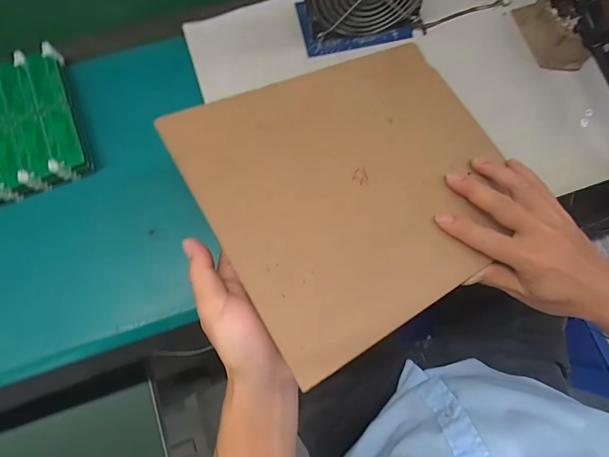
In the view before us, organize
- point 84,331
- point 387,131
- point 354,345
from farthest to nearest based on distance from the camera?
1. point 84,331
2. point 387,131
3. point 354,345

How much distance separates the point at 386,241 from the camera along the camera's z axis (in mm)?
302

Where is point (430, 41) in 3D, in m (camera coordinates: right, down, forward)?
(0.141, -0.208, 0.398)

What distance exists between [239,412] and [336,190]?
7.28 inches

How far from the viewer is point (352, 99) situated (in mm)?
344

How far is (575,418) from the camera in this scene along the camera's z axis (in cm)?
31.3

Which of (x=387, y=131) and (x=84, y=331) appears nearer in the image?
(x=387, y=131)

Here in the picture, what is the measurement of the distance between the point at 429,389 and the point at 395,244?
0.196m

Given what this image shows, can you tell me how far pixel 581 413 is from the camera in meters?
0.322

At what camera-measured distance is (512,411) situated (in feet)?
1.130

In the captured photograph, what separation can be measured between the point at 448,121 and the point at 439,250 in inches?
5.42

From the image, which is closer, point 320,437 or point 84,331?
point 84,331

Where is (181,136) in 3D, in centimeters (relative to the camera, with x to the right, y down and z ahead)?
(-9.5, -7.2, 30.2)

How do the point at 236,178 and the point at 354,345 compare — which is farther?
the point at 236,178

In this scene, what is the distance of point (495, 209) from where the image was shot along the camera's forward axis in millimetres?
303

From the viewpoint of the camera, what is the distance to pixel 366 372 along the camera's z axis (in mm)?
487

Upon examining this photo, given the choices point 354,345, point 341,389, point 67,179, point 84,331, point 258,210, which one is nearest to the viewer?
point 354,345

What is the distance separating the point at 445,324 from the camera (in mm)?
493

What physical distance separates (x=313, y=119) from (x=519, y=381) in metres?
0.380

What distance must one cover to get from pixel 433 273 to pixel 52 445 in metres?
0.653

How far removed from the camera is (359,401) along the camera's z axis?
0.482 meters

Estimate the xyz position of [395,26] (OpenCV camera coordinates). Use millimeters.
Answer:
(102, -223, 401)

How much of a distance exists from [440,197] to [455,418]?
0.222 meters
